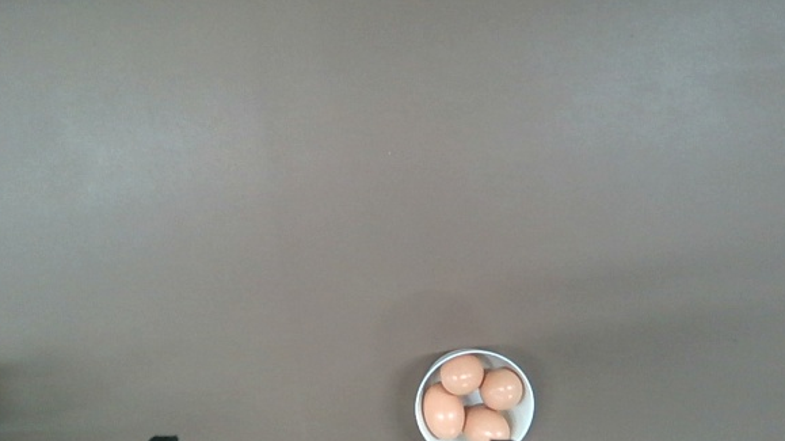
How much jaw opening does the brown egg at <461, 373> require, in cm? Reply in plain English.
Somewhere near 4.5 centimeters.
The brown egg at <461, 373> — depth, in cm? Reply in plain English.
That's 51.2 centimeters.
